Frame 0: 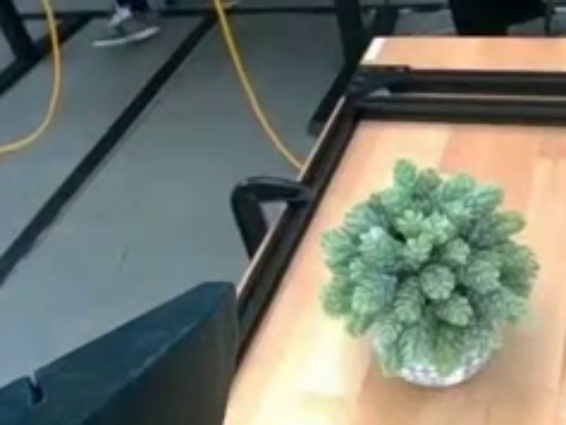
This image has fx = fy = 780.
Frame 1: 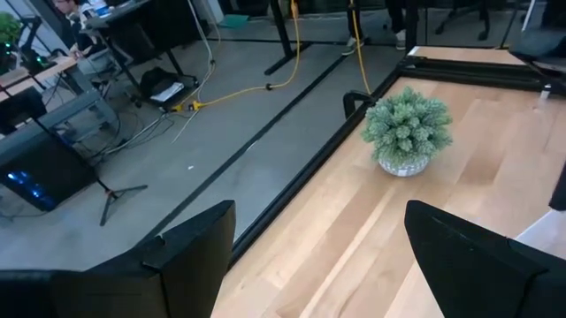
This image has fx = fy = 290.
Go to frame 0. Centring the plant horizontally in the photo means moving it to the left.
